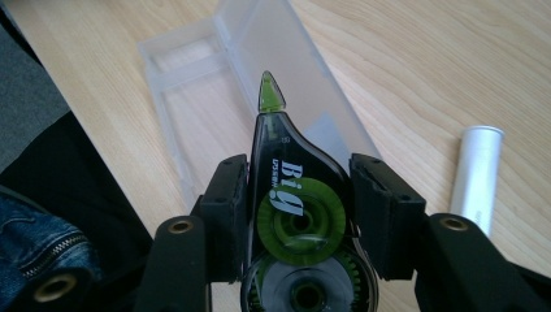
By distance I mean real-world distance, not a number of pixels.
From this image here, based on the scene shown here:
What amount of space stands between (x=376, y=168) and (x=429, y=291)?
37 mm

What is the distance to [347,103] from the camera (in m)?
0.241

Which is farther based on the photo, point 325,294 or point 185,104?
point 185,104

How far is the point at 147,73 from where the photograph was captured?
0.258 m

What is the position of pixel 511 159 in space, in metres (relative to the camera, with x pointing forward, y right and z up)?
(0.220, 0.186, -0.003)

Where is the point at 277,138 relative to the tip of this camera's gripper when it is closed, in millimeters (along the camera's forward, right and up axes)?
(-19, -8, 12)

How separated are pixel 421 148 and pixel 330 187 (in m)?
0.168

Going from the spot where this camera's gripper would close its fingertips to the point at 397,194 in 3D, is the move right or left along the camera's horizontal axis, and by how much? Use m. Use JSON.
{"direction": "right", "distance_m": 0.023}

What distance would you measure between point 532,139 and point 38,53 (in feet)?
1.460

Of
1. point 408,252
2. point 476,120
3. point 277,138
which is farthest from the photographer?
point 476,120

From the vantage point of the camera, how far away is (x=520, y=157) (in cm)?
22.0

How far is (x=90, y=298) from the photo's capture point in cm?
5.4

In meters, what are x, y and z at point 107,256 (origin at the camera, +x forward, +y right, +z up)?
(0.262, -0.156, -0.094)

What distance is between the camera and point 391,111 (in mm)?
237

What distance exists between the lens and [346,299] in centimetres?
8.6

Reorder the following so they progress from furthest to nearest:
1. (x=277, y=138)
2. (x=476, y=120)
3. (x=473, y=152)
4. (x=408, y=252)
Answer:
(x=476, y=120), (x=473, y=152), (x=277, y=138), (x=408, y=252)

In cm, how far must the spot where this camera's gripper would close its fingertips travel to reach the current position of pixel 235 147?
12.7

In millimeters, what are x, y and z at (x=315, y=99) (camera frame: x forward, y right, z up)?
(243, 35, 48)

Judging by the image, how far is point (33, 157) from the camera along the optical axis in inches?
12.57

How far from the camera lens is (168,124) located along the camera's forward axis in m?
0.239

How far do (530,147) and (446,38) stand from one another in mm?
118

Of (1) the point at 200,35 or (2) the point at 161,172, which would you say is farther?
(1) the point at 200,35

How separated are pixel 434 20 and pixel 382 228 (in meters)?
0.274

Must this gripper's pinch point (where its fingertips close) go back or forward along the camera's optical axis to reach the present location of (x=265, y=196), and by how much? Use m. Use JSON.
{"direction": "back", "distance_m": 0.022}

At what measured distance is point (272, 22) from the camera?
273mm

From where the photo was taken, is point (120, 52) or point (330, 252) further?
point (120, 52)

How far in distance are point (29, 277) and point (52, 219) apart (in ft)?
0.168
